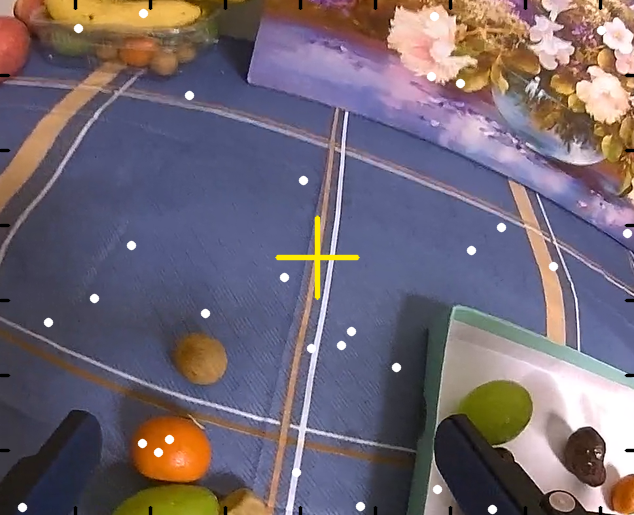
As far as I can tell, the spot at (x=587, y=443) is 21.4 cm from the camera.
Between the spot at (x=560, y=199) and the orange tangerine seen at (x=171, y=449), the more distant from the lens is the spot at (x=560, y=199).
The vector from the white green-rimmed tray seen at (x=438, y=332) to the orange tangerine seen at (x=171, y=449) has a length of 16.6 cm.
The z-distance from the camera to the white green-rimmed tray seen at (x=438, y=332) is 23.5 cm.
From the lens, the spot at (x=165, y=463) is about 14.2 cm away.
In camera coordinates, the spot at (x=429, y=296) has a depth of 26.9 cm.
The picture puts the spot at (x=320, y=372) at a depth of 21.6 cm.
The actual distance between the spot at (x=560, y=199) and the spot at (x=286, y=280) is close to 36.2 cm.
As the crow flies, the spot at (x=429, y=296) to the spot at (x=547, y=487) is 16.6 cm.
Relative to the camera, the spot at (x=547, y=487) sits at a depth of 21.3 cm.
